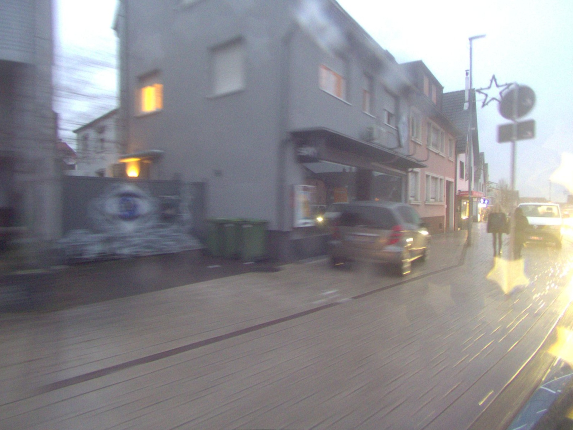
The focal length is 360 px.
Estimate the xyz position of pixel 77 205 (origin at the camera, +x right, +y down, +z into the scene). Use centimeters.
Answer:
(-495, -22, 814)

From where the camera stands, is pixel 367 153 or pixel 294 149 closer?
pixel 294 149

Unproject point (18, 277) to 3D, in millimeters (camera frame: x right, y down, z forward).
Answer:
(-3429, 766, 4360)

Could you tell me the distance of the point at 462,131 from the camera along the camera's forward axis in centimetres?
2599

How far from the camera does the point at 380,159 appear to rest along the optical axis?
13.0m

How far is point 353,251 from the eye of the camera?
792 centimetres

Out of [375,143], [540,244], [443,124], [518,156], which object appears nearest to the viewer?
[518,156]

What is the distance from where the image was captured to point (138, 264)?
27.7ft

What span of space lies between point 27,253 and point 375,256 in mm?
6247

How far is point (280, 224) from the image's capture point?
9201mm

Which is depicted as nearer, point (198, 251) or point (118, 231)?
point (118, 231)

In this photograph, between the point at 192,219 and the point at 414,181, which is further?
the point at 414,181

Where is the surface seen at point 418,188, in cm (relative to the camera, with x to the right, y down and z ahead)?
(685, -134, 1891)

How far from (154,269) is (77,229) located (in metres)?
2.20

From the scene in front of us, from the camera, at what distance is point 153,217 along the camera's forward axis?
9509mm

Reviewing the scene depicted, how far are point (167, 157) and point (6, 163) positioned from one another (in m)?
7.25

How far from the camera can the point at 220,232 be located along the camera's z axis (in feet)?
32.1

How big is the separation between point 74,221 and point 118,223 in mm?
1015

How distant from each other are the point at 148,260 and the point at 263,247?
3006 mm

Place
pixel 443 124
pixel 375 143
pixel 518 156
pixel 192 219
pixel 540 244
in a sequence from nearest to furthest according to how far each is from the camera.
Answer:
pixel 518 156, pixel 192 219, pixel 375 143, pixel 540 244, pixel 443 124

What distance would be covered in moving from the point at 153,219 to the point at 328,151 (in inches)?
210

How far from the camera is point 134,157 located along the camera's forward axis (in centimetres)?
1250

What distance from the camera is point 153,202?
9513mm
